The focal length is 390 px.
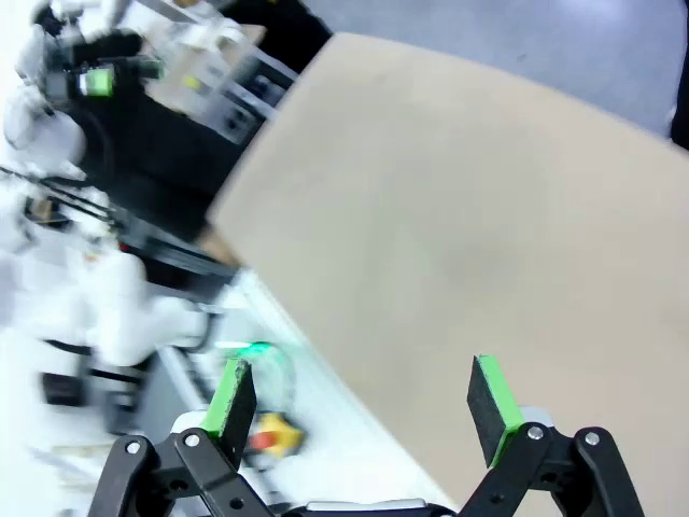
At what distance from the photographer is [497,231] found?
522 millimetres

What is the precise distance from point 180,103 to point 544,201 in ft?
5.656

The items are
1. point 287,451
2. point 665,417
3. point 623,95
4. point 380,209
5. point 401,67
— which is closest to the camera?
point 665,417

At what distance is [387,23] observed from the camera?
2105 millimetres

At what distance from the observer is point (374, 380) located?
0.583 m

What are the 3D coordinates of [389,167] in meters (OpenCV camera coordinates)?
(0.074, -0.171, 0.667)

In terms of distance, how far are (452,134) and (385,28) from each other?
6.355 ft

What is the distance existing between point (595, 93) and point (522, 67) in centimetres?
37.7

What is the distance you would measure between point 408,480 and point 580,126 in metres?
0.664

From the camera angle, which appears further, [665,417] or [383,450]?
[383,450]

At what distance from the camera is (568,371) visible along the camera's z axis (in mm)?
416

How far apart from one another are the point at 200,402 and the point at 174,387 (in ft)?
0.423

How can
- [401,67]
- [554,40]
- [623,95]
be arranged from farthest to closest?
1. [554,40]
2. [623,95]
3. [401,67]

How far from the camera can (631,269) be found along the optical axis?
1.299ft

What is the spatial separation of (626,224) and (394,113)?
455 mm

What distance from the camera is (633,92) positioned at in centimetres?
116.7

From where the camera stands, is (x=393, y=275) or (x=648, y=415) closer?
(x=648, y=415)

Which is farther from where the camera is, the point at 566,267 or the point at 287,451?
the point at 287,451

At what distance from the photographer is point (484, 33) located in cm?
165.8

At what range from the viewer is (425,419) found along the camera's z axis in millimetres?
514

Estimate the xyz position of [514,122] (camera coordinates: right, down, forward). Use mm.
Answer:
(262, -223, 543)

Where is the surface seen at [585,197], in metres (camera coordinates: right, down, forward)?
(0.323, -0.091, 0.454)

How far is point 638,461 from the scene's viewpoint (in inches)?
12.76
